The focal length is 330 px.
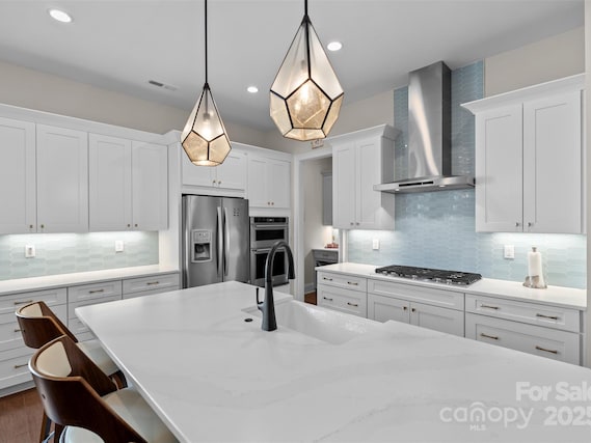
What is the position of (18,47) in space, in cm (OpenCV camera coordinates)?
(-232, -146, 270)

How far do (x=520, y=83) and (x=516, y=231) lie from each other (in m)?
1.30

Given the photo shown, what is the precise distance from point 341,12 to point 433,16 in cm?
68

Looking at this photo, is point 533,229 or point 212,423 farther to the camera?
point 533,229

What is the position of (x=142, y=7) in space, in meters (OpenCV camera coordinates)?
(-1.06, -1.48, 2.25)

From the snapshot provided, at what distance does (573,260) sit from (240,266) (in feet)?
10.5

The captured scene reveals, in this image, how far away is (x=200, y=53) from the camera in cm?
287

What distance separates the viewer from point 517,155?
2.60 meters

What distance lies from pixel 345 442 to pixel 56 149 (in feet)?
11.3

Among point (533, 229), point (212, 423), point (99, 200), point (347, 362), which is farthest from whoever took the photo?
point (99, 200)

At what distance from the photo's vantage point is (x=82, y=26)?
243 cm

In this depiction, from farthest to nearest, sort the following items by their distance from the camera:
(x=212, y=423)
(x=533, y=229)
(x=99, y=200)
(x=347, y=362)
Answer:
1. (x=99, y=200)
2. (x=533, y=229)
3. (x=347, y=362)
4. (x=212, y=423)

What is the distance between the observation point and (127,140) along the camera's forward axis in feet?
11.4

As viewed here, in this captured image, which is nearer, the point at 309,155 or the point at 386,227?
the point at 386,227

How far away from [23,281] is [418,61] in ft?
13.5

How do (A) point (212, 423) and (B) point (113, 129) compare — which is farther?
(B) point (113, 129)

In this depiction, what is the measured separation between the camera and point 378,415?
2.93 feet

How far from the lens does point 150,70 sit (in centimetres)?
315

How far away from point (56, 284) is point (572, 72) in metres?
4.55

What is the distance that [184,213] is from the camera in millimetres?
3578

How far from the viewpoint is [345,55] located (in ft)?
9.65

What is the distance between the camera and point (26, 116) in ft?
9.30

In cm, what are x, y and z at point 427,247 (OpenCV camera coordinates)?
(137, 27, 344)
